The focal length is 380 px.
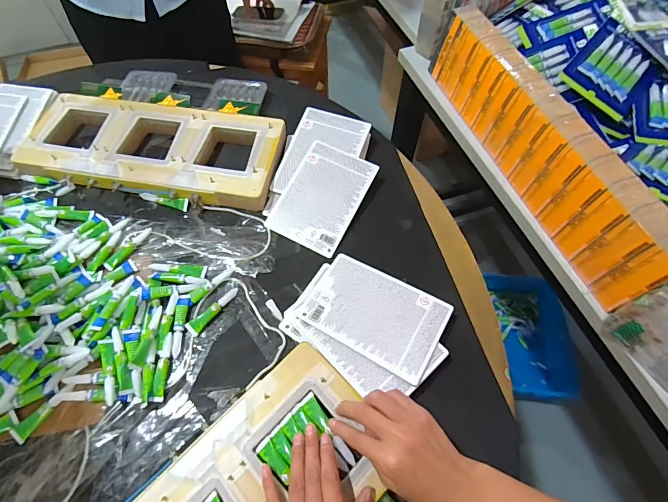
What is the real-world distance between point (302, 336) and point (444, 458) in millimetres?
209

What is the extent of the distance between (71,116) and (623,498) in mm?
1645

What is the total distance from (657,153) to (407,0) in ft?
1.99

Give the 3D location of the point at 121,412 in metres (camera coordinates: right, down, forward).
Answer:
(-0.256, 0.193, 0.447)

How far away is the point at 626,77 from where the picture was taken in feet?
1.98

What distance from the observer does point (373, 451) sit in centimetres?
36.7

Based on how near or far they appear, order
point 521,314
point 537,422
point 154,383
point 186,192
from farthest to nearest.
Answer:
point 521,314
point 537,422
point 186,192
point 154,383

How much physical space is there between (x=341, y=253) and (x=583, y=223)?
1.038 feet

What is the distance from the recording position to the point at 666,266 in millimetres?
435

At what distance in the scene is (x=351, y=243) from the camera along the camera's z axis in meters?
0.56

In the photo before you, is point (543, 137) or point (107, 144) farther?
point (107, 144)

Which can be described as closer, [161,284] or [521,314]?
[161,284]

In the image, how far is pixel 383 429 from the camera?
370 millimetres

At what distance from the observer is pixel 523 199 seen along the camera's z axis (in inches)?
23.59

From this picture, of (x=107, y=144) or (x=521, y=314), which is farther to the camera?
(x=521, y=314)

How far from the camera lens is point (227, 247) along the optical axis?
55.5 centimetres

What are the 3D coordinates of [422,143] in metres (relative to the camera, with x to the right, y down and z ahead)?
(0.356, -0.438, 1.565)

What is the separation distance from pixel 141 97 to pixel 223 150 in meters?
0.22

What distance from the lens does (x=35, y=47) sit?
189.0 centimetres

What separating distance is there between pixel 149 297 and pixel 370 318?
11.60 inches

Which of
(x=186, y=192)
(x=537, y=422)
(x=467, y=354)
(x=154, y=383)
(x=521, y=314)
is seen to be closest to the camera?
(x=154, y=383)

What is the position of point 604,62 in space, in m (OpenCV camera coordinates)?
(0.420, -0.294, 0.615)

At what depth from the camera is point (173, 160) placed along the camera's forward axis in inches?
23.18
